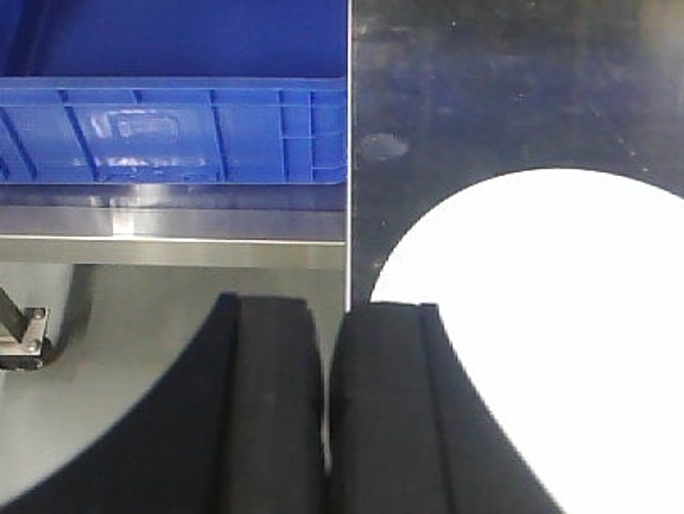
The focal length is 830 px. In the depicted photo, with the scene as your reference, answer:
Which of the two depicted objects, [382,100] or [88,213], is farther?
[88,213]

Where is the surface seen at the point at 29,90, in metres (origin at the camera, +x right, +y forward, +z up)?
(-0.285, 0.745, 0.151)

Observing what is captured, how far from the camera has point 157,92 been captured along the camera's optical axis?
742mm

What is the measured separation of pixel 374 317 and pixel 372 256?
11.08 inches

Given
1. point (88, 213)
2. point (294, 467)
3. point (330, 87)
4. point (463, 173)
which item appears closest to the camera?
point (294, 467)

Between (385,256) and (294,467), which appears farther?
(385,256)

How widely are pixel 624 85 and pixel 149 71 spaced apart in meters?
0.646

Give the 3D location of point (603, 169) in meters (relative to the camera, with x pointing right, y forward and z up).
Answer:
(0.127, 0.416, 0.043)

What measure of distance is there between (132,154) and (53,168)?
0.093 meters

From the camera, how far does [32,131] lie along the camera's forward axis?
2.643 ft

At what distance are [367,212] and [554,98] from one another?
11.9 cm

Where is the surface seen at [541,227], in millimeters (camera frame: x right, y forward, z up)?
(91, 392, 14)

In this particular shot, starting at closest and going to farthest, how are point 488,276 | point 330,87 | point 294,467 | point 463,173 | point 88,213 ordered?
1. point 294,467
2. point 488,276
3. point 463,173
4. point 330,87
5. point 88,213

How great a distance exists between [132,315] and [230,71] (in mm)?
472

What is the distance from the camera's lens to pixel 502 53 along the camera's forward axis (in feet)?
1.470

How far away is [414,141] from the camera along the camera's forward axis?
42.2 centimetres

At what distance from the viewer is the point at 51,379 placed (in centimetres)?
121.4

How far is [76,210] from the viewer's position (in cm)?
86.9

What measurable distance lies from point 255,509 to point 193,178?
822mm

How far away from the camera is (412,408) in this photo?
9.4 centimetres

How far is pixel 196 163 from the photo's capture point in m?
0.858

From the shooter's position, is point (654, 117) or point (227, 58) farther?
point (227, 58)

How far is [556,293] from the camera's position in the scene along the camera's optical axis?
383 mm
